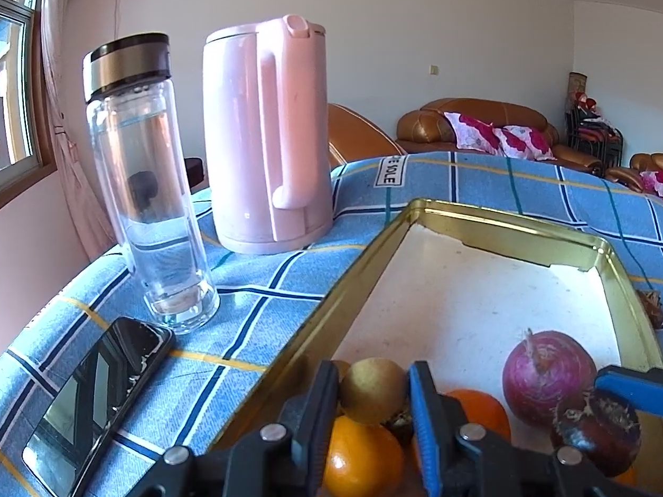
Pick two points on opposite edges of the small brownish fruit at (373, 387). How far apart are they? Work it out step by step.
True size ≈ 2.6 cm
Edge pixels: (371, 425), (375, 357)
Size in the image = √((375 − 371)² + (425 − 357)²) = 68 px
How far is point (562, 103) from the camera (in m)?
3.229
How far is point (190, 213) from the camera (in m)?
0.203
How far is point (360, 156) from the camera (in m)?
1.113
